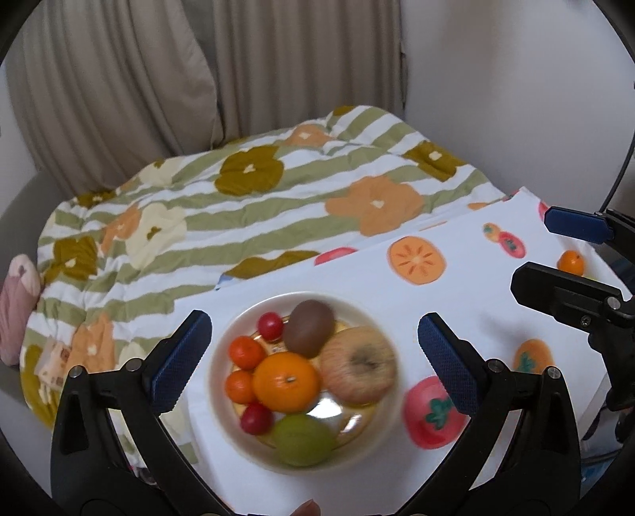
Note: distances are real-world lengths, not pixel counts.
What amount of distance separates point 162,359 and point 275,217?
0.638 m

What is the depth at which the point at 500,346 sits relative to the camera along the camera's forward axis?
0.219m

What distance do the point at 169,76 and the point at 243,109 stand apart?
41.7cm

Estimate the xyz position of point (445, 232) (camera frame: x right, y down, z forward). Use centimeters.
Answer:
(21.1, -1.7, 35.5)

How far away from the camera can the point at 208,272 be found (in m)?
0.589

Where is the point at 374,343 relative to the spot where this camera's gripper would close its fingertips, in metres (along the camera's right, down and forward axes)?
(0.051, 0.051, 0.062)

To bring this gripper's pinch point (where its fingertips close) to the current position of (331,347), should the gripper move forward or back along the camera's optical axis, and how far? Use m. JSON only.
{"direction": "forward", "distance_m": 0.062}

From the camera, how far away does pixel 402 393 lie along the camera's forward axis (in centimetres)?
18.3

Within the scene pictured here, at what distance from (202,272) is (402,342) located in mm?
521

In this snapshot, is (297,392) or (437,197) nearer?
(297,392)

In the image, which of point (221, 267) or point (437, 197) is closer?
point (221, 267)

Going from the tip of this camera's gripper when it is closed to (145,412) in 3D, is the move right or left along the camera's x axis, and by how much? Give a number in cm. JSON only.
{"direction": "left", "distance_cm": 4.6}

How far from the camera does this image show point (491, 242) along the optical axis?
331 millimetres

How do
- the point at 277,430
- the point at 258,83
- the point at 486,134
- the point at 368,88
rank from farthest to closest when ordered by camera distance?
the point at 368,88
the point at 258,83
the point at 486,134
the point at 277,430

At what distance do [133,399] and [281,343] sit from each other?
22.1 cm

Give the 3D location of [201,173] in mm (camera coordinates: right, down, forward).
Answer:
(-461, -282, 885)

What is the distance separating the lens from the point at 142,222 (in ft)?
2.309

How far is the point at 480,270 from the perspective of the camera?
299 mm

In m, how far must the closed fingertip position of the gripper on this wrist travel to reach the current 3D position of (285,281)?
0.204

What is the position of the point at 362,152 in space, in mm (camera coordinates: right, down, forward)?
(163, -316, 802)

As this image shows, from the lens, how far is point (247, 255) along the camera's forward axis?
2.043 ft

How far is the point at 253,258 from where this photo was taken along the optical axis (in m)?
0.612

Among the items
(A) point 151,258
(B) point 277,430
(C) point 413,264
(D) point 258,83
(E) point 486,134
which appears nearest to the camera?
(B) point 277,430

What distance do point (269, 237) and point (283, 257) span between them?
83 mm

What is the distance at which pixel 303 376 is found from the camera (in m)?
0.188

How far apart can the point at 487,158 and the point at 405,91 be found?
64.6 cm
